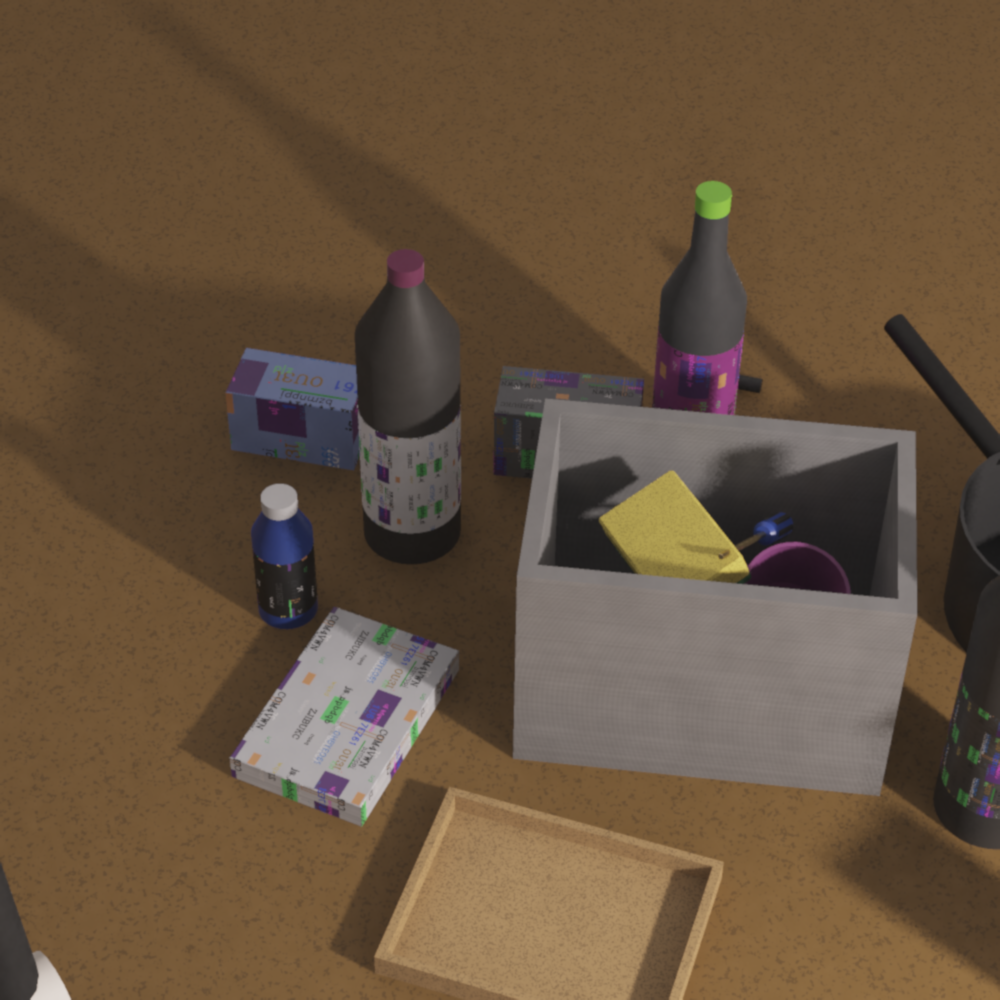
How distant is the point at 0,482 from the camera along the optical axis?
6.893 feet

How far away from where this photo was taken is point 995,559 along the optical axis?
203.8 cm

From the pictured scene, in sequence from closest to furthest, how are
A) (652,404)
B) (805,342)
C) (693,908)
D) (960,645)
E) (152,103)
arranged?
(693,908) → (960,645) → (652,404) → (805,342) → (152,103)

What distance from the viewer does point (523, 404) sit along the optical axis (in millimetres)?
2065

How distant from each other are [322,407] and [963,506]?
577mm

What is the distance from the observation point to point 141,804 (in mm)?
1842

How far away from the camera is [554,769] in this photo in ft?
6.14

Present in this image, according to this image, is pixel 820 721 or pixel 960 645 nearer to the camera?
pixel 820 721

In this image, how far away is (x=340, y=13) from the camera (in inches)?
104.38

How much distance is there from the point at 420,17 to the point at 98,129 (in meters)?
0.41

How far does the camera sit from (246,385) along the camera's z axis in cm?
208.8

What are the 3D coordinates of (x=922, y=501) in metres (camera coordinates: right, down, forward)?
(0.388, 0.001, 2.095)

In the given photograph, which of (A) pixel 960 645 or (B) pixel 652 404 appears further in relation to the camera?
(B) pixel 652 404

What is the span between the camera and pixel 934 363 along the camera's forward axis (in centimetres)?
202.7

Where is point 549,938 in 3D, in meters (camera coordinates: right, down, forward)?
(0.038, 0.337, 1.752)

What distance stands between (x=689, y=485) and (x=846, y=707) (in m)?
0.23

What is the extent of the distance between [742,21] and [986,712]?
1176 mm
